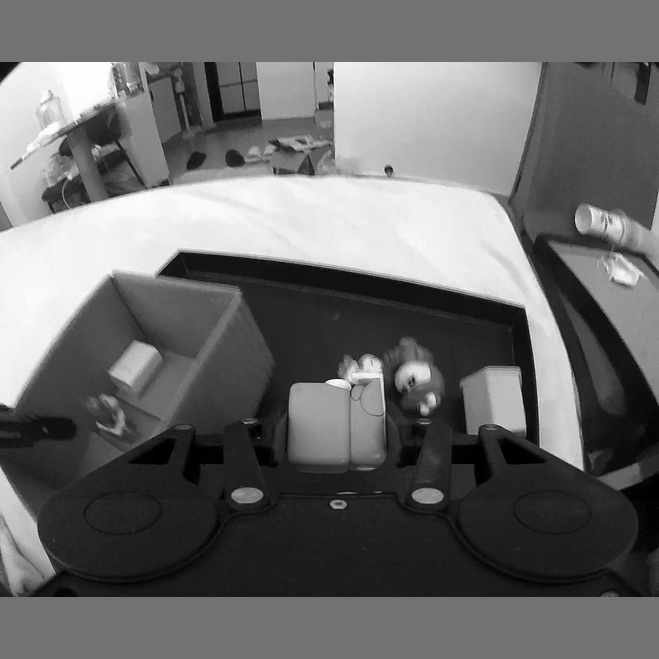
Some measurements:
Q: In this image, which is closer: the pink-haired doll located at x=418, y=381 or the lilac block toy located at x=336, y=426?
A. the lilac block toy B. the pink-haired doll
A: A.
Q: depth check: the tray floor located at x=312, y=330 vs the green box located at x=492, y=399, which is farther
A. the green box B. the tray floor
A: B.
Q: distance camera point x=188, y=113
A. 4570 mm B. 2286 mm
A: B.
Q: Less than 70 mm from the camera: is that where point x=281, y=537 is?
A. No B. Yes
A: B.
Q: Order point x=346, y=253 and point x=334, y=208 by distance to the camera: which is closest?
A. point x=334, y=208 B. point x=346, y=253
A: B.
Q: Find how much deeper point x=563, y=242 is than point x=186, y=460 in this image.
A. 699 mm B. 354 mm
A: B.
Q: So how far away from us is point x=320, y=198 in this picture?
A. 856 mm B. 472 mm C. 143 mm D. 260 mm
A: B.
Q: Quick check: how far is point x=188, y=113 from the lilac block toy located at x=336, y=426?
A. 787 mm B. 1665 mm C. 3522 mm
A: C.
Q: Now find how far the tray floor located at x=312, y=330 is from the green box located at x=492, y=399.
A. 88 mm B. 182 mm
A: B.
